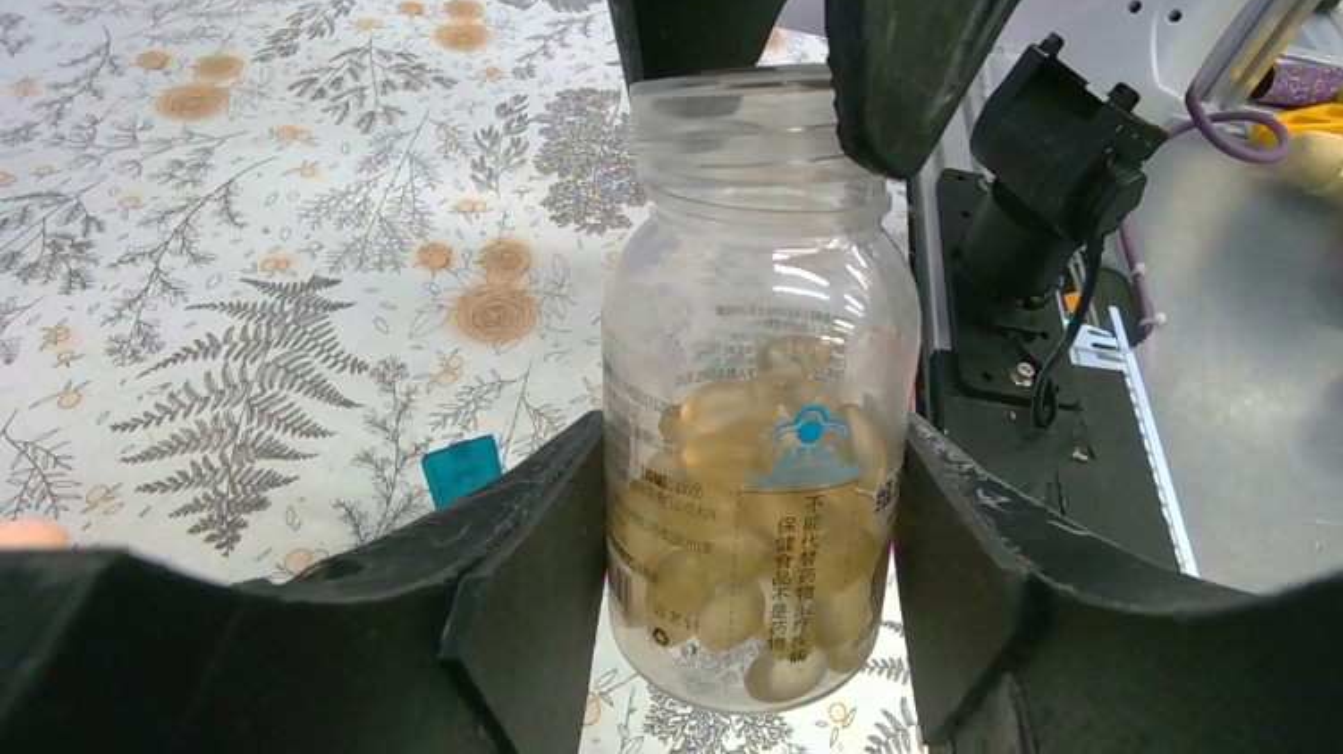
[INFO] the pill bottle seen at <760, 315> width (real) (metres): 0.05
[INFO] sensor-to-pill bottle seen at <760, 315> distance (metres): 0.10
